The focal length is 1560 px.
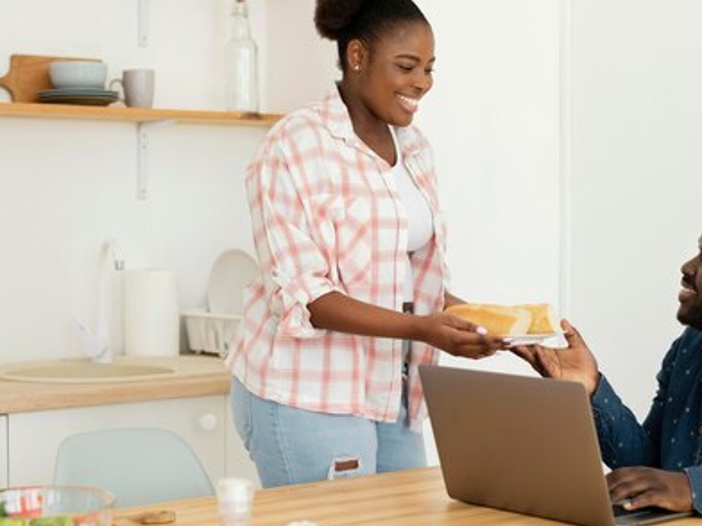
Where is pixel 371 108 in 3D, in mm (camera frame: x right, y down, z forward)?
(40, -297, 2994)

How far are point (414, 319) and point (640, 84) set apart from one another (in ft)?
5.54

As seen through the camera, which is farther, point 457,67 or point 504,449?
point 457,67

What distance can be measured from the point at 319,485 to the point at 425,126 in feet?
5.45

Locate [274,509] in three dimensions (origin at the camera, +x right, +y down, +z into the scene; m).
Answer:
(-0.12, 0.38, 2.37)

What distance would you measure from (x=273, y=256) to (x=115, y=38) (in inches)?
57.2

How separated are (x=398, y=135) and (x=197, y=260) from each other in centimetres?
128

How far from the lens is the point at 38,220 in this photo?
3.98 m

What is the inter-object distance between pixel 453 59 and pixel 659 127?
1.89 ft

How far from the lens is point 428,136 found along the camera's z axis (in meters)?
4.06

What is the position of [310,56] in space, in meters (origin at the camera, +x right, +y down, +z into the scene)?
(-0.11, -0.54, 4.10)

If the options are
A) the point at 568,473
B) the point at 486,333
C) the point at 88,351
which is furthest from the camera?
the point at 88,351

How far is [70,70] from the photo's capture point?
3.81 meters

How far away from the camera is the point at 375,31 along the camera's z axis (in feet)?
9.76

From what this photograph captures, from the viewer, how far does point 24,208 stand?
13.0ft

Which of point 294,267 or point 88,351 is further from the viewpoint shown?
point 88,351

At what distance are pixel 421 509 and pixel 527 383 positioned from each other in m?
0.30

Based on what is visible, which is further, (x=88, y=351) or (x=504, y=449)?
(x=88, y=351)

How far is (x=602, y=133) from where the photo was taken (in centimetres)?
432

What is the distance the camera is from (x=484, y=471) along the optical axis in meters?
2.38

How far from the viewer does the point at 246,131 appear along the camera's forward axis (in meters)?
4.33

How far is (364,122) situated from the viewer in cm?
301

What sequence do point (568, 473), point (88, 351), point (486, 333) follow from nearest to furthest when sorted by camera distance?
point (568, 473) → point (486, 333) → point (88, 351)
